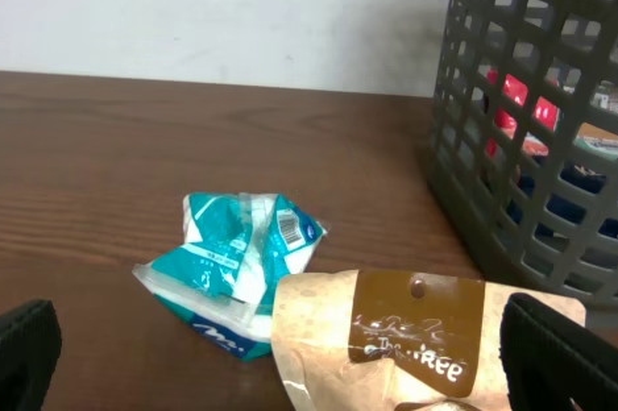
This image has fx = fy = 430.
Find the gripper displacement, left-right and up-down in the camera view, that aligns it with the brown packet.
Right: 6.7 centimetres, down: 10.4 centimetres.
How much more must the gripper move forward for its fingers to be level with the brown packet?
Roughly 9.7 centimetres.
